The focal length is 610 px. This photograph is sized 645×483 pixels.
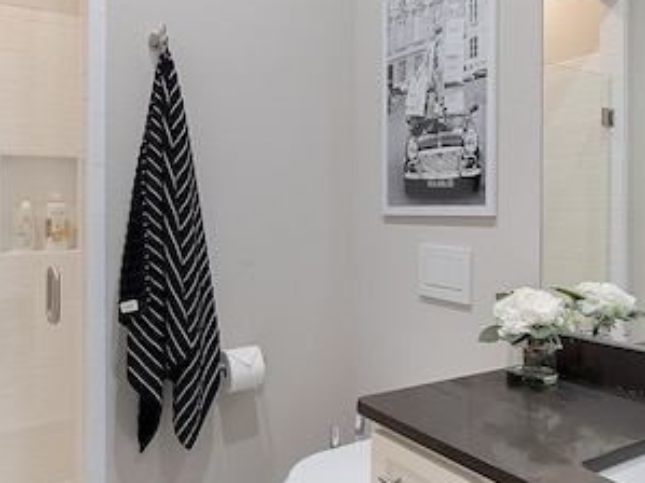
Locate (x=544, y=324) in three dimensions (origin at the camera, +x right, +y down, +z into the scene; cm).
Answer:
(49, 18, 132)

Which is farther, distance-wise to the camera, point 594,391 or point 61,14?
point 61,14

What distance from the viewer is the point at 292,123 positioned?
2.12m

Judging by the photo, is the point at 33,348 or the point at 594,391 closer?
the point at 594,391

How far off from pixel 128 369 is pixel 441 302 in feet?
3.14

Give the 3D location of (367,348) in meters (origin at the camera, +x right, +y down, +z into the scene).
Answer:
(0.17, 0.39, 2.22)

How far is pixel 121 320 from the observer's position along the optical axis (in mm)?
1870

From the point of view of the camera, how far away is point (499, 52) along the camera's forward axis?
1.61 meters

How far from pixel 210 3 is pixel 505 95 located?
99 centimetres

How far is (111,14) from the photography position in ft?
5.98

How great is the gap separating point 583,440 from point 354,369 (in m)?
1.32

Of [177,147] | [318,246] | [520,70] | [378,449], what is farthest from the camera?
[318,246]

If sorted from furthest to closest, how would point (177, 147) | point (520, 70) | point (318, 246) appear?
point (318, 246)
point (177, 147)
point (520, 70)

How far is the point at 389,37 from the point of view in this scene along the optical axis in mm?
2032

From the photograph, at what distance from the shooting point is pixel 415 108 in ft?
6.29

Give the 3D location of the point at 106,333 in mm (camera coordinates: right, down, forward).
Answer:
(-632, 271, 1855)

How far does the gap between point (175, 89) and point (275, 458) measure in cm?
128

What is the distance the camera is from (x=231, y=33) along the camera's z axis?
6.57ft

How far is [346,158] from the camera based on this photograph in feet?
7.30

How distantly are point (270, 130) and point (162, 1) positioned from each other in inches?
20.0

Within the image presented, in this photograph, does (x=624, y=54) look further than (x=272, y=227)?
No

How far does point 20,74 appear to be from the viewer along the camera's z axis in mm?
2232

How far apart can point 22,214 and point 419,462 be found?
1.74 meters
